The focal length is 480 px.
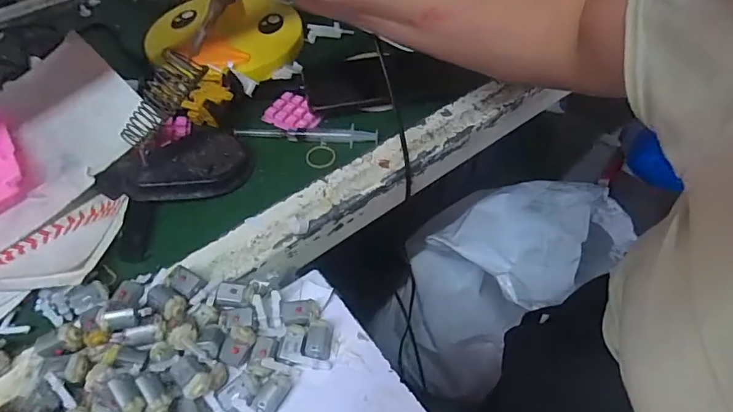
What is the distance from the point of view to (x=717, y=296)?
20.9 cm

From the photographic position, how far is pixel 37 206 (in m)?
0.44

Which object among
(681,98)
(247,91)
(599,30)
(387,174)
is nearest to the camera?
(681,98)

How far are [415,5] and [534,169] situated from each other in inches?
46.34

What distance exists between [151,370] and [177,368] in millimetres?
16

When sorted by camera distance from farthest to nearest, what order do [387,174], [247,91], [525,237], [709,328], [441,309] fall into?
[441,309], [525,237], [247,91], [387,174], [709,328]

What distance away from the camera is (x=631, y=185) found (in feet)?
3.50

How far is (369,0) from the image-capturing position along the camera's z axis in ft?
1.21

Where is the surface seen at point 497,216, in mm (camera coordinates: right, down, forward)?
(201, 16, 729)

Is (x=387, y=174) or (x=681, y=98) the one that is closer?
(x=681, y=98)

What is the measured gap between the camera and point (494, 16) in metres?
0.38

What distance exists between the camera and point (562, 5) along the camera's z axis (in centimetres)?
37.2

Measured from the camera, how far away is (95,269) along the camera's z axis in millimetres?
401

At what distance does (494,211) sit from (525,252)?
9.3cm

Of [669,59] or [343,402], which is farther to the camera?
[343,402]

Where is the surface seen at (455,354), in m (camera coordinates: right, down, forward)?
(0.164, 0.275, 0.879)

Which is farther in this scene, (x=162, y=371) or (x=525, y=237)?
(x=525, y=237)

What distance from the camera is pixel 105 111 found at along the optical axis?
18.72 inches

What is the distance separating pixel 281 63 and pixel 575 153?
1116mm

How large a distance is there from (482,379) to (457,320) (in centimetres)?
15.4

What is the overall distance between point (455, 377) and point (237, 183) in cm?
62.1

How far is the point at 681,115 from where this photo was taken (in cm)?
24.8

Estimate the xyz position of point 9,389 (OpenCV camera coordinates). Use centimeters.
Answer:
(-25.3, 13.0, 33.7)
